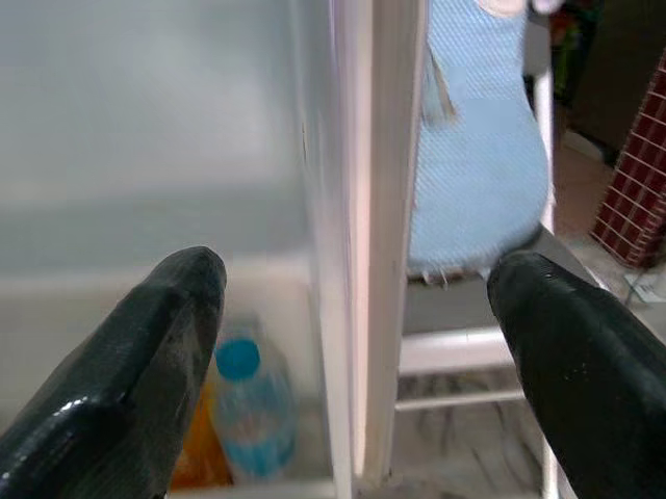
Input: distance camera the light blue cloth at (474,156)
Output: Roughly 50.4 cm
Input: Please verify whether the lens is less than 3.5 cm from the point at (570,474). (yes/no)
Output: No
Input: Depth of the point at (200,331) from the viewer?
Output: Roughly 8.2 cm
